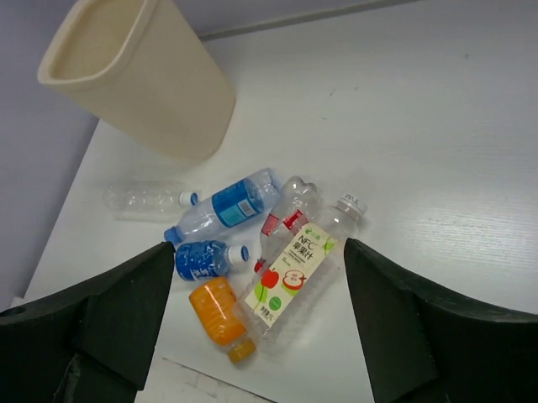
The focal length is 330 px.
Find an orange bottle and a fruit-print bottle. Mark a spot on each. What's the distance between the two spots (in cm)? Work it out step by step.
Orange bottle: at (213, 298), depth ≈ 47.4 cm
Fruit-print bottle: at (273, 308), depth ≈ 41.6 cm
Gap across the image ≈ 8.5 cm
Depth gap = 47.4 - 41.6 = 5.8 cm
Total distance = √(gap across the image² + depth gap²) = √(8.5² + 5.8²) = 10.3 cm
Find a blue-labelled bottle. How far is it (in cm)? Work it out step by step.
Pixel: (232, 206)
Opposite edges: (214, 195), (231, 227)
Size in pixels = √((231 - 214)² + (227 - 195)²) = 36 px
True size ≈ 5.9 cm
Distance = focal length · true size / size in pixels = 330 · 5.9 / 36 = 54.1 cm
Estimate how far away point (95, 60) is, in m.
0.586
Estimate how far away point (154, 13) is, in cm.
47.1
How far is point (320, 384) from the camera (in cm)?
43.8
